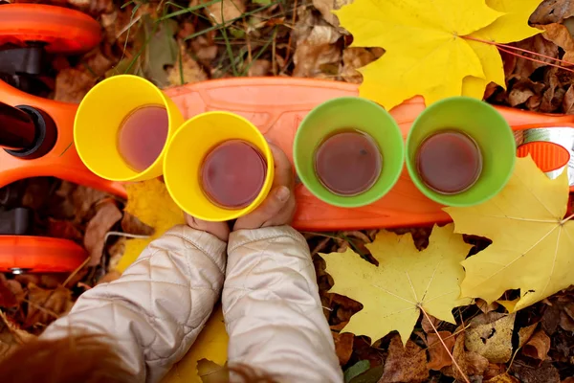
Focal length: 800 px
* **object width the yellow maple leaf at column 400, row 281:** 11 cm
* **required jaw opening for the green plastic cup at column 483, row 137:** 8 cm
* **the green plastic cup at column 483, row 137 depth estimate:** 61 cm
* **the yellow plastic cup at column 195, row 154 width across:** 8 cm
